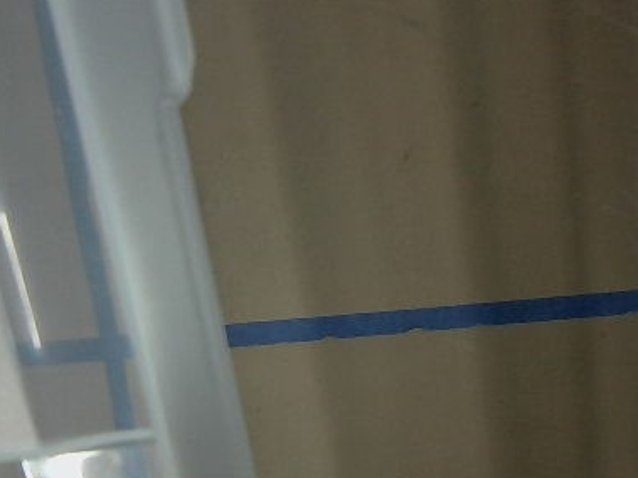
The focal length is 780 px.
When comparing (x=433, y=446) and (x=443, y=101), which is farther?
(x=433, y=446)

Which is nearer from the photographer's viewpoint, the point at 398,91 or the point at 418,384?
the point at 398,91

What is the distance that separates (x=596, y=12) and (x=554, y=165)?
5.7 centimetres

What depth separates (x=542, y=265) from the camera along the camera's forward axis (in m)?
0.304

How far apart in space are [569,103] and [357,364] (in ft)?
0.432

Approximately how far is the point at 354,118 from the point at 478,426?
0.137m

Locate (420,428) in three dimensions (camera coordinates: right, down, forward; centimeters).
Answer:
(4.2, 7.9, 32.3)

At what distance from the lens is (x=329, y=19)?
28.9 centimetres

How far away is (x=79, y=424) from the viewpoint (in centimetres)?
33.0

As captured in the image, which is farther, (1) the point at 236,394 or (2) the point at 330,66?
(1) the point at 236,394

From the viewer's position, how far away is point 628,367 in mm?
311

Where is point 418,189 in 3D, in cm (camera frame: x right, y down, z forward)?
(3.8, -1.9, 30.1)

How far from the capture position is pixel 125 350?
322 mm

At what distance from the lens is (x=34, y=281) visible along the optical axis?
0.318m

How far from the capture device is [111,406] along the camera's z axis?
12.89 inches

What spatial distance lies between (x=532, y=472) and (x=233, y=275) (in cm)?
15.1

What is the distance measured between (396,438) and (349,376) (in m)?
0.034

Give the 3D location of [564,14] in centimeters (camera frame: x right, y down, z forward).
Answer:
(8.9, -8.2, 28.3)

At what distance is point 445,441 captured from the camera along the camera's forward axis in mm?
323

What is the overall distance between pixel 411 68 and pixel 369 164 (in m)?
0.039

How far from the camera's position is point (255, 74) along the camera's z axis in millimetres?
295
